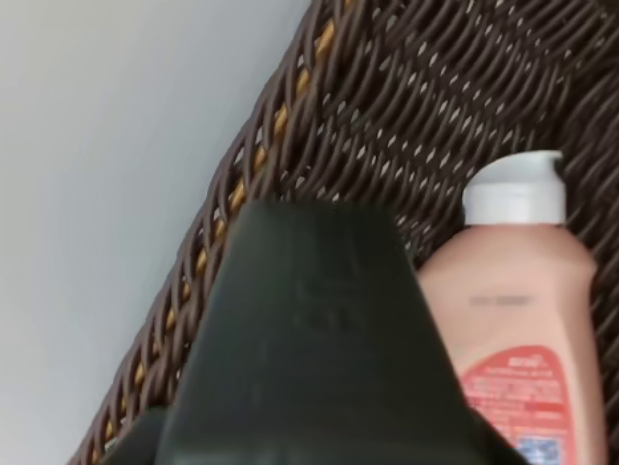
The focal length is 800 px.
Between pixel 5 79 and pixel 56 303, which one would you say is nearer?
pixel 5 79

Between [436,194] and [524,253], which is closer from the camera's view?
[524,253]

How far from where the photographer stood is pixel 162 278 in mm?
276

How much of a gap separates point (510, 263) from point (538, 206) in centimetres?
1.7

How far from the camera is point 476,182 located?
0.769ft

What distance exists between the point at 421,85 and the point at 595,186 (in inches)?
2.53

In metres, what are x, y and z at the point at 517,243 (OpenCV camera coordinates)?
(0.056, 0.003, 0.219)

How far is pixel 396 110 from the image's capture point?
0.217m

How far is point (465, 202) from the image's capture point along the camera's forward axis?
9.40 inches

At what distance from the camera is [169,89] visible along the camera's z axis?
25.6cm

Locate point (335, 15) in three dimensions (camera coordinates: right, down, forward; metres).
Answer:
(0.006, -0.053, 0.197)

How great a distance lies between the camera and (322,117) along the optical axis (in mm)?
207

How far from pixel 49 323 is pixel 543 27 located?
7.06 inches

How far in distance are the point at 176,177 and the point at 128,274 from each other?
37 mm

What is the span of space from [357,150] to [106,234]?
0.313ft

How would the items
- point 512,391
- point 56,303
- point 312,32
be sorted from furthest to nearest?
point 56,303 > point 512,391 > point 312,32

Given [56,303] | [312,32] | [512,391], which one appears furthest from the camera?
[56,303]

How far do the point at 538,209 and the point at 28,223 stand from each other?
15.5 cm

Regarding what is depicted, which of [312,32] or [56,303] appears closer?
[312,32]

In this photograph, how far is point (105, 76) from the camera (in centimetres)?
24.8

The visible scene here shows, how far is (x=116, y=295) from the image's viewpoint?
273 millimetres

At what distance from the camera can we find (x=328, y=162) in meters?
0.215

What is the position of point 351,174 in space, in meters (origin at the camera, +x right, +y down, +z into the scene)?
(0.011, -0.016, 0.221)
